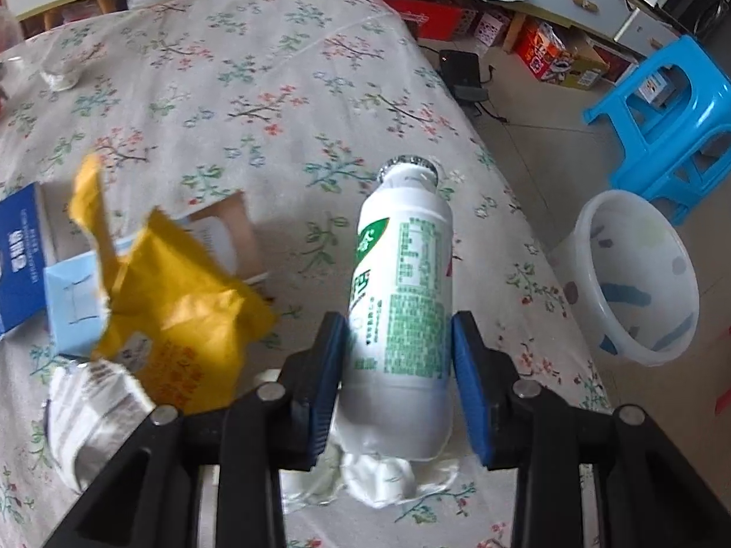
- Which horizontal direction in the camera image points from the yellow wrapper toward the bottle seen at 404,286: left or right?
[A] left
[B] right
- [B]
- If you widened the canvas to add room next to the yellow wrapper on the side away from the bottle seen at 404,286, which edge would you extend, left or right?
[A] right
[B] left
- [B]
